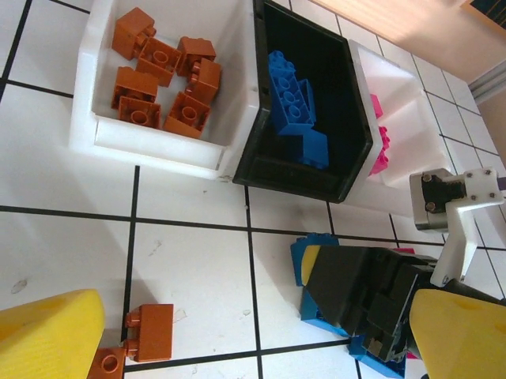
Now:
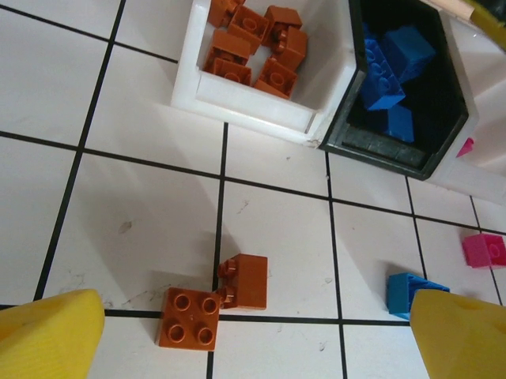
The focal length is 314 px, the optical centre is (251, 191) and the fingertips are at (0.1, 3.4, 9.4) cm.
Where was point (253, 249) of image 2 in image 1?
[166, 291]
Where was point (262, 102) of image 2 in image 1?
[168, 143]
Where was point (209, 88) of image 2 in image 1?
[108, 133]
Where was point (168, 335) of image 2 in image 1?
out of view
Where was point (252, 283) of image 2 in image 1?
[155, 334]
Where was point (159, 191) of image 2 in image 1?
[60, 242]
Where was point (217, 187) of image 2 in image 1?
[128, 230]
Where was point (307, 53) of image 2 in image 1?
[220, 84]
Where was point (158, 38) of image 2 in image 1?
[62, 73]
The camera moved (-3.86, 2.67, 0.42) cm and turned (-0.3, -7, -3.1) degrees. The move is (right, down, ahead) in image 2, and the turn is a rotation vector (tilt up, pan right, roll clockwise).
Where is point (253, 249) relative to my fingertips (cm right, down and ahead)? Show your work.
In image 1: (166, 291)
Lens distortion: small
With the camera's turn undone = (166, 291) rotated by (0.3, 7, 3.1) degrees = (201, 283)
Disparity in x = 201 - 253 = -52 px
Pixels from centre = 201 - 251 = -50 px
Depth = (focal length · move right - pixels from centre · move ahead) / disparity = (314 · (-3.86) - (-50) · 0.42) / (-52) = (-1212.04 - (-21)) / (-52) = -1191.04 / (-52) = 22.9 cm
Right of the camera = (x - centre x) · depth / focal length = (253 - 251) · 22.9 / 314 = 0.1 cm
Down from the camera = (y - centre y) · depth / focal length = (249 - 191) · 22.9 / 314 = 4.2 cm
From the fingertips = (right, down, depth) - fingertips = (0.1, 4.2, 22.9) - (0.1, 3.4, 9.4) = (0.0, 0.8, 13.5) cm
Between the fingers? no
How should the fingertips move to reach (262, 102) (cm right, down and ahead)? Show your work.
In image 1: (168, 143)
Lens distortion: small
With the camera's turn undone = (168, 143) rotated by (0.3, 7, 3.1) degrees = (211, 139)
Disparity in x = 211 - 262 = -51 px
Pixels from centre = 211 - 251 = -40 px
Depth = (focal length · move right - pixels from centre · move ahead) / disparity = (314 · (-3.86) - (-40) · 0.42) / (-51) = (-1212.04 - (-16.8)) / (-51) = -1195.24 / (-51) = 23.4 cm
Right of the camera = (x - centre x) · depth / focal length = (262 - 251) · 23.4 / 314 = 0.8 cm
Down from the camera = (y - centre y) · depth / focal length = (102 - 191) · 23.4 / 314 = -6.6 cm
From the fingertips = (right, down, depth) - fingertips = (0.8, -6.6, 23.4) - (0.1, 3.4, 9.4) = (0.7, -10.0, 14.0) cm
Between the fingers? no
